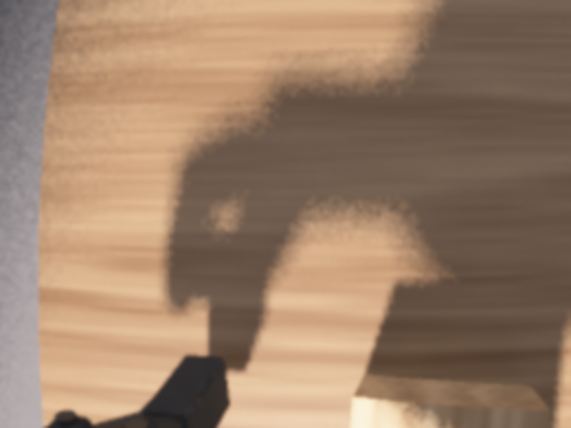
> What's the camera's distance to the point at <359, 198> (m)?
Depth: 0.163 meters.
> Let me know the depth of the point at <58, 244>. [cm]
I'd estimate 17.8 centimeters.
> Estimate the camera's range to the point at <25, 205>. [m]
Its depth is about 0.181 meters.
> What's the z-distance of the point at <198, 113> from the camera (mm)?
172 millimeters or so.
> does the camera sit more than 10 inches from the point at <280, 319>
No
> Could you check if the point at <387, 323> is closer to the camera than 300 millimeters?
Yes
